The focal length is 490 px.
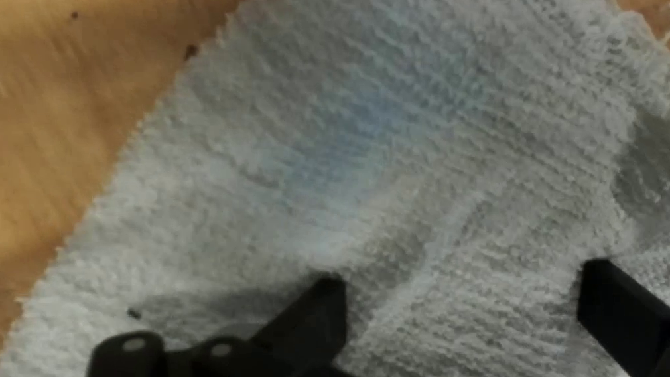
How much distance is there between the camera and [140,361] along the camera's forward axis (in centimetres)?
10.0

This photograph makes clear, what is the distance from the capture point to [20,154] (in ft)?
0.432

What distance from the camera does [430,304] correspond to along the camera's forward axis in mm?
146

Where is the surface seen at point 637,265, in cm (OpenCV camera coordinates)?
(9.6, 2.4, 14.9)

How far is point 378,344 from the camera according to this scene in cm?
14.6

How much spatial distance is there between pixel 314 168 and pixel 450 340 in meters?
0.068

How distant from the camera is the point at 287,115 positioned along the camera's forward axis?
13.6cm

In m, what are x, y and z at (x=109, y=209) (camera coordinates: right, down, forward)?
(-0.062, 0.006, 0.137)

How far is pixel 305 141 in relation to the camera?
0.449ft

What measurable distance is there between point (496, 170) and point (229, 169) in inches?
3.01

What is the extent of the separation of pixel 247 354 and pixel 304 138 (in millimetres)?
60

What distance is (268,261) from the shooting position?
0.466 feet

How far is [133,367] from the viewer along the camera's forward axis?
0.098 meters

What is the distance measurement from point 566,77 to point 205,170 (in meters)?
0.105

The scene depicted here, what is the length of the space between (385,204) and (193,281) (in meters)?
0.060

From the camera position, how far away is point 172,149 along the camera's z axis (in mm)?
135

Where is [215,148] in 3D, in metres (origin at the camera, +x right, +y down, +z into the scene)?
(-0.033, -0.011, 0.136)
